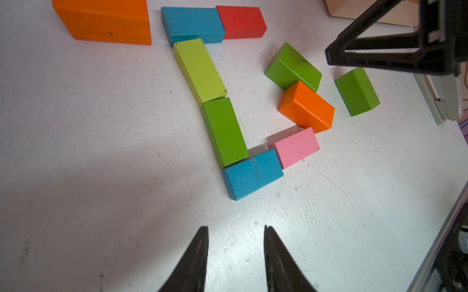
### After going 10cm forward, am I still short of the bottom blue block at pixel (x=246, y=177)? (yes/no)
no

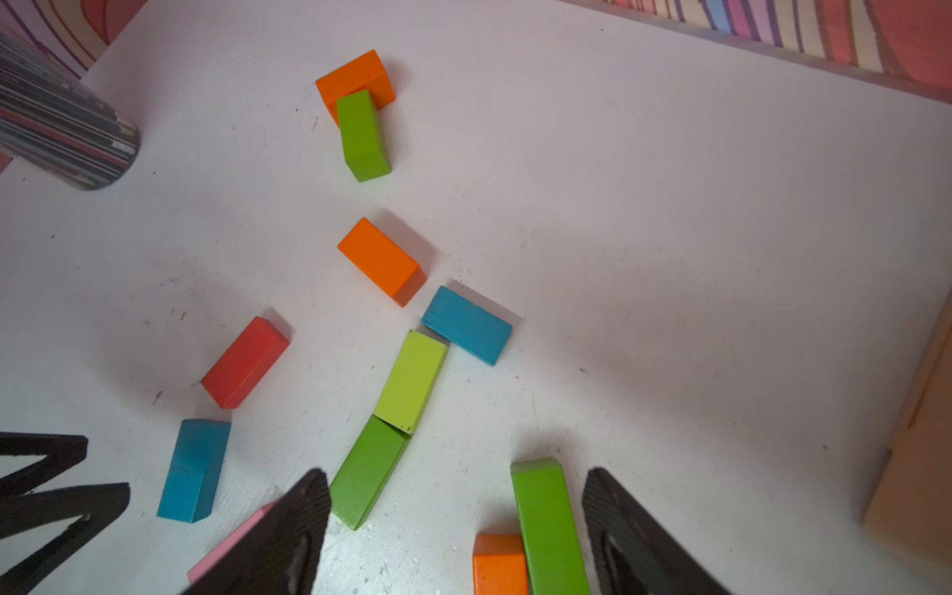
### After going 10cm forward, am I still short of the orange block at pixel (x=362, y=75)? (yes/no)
yes

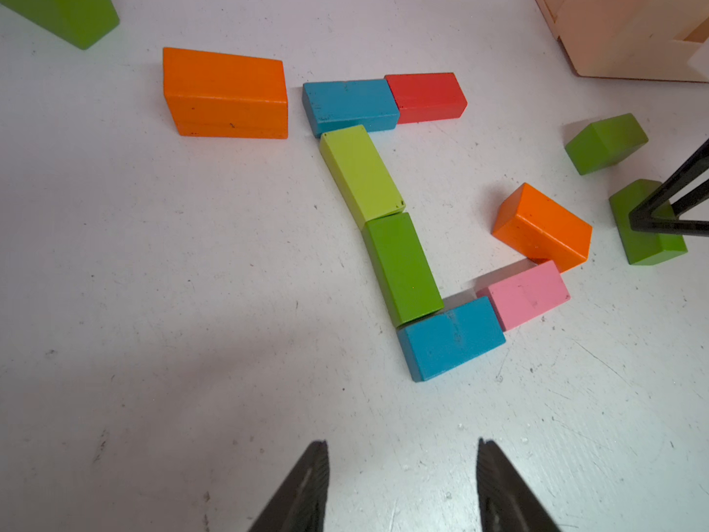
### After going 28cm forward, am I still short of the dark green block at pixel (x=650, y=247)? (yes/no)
no

